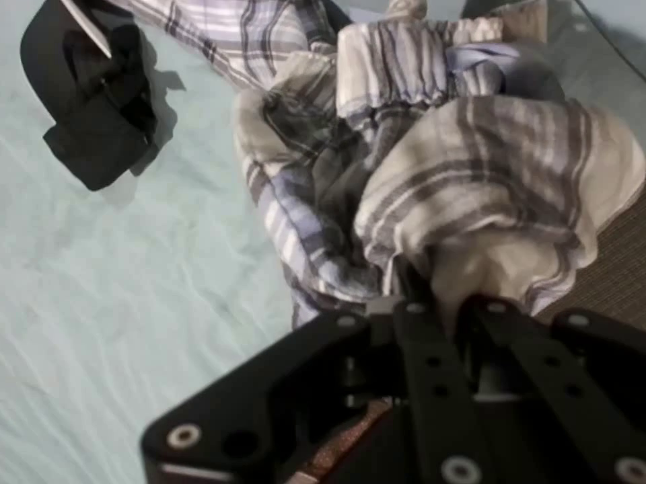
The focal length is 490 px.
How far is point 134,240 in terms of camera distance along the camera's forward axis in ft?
2.009

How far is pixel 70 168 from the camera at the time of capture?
497mm

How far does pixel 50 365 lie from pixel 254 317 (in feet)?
1.323

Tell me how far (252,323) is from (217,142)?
0.214 metres

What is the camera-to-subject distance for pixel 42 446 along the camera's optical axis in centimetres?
87.8

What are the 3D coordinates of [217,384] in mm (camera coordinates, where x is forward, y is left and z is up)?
(99, 21, -29)

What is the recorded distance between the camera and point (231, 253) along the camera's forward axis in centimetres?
55.9

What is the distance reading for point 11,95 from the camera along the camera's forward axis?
0.599 metres

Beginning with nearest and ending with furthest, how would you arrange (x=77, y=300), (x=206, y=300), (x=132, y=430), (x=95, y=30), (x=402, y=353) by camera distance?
(x=402, y=353) → (x=95, y=30) → (x=206, y=300) → (x=77, y=300) → (x=132, y=430)

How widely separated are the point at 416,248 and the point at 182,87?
0.427 metres

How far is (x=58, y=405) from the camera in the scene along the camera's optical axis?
0.809 meters

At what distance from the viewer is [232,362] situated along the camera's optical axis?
624 millimetres

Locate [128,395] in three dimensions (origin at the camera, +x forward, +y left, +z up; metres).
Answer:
(0.732, 0.284, -0.225)

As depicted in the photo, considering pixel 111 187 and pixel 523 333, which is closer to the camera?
pixel 523 333

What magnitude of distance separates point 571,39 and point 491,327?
1.067ft

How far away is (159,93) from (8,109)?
8.92 inches

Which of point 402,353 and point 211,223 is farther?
point 211,223

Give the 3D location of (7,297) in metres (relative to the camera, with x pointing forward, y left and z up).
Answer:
(0.753, 0.468, -0.083)

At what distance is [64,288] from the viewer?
27.42 inches

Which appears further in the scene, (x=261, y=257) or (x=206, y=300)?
(x=206, y=300)

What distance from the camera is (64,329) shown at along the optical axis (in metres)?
0.729

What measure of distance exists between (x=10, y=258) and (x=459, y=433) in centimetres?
78.9

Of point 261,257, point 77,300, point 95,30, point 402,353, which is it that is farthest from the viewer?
point 77,300
